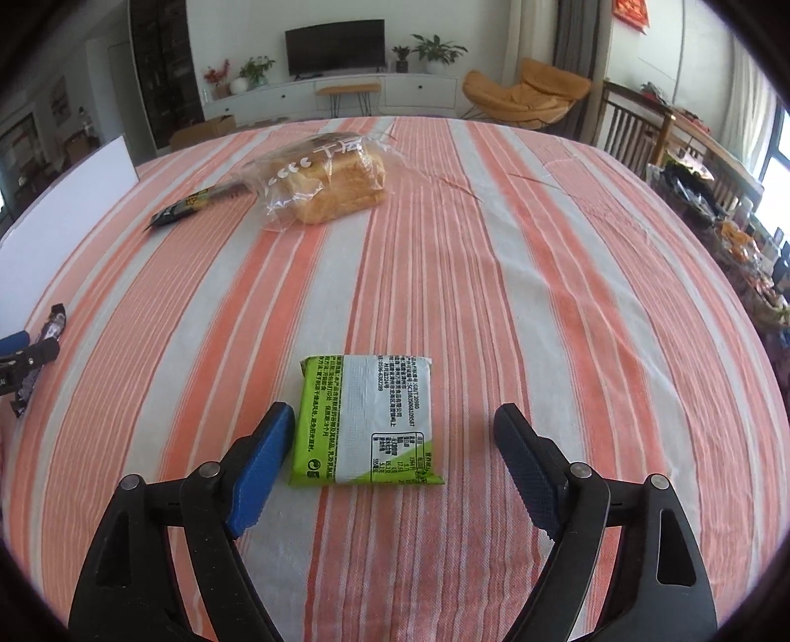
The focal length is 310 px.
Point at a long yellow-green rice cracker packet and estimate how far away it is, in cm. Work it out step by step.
Pixel: (363, 426)
Endpoints: (298, 420), (430, 419)
Apparent size = sqrt((430 - 298)**2 + (420 - 419)**2) = 132 px
Real size ~ 5.0 cm
Depth = focal length * real size / apparent size = 310 * 5.0 / 132 = 11.7 cm
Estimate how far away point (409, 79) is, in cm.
187.6
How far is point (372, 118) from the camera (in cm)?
40.8
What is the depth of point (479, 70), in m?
1.804
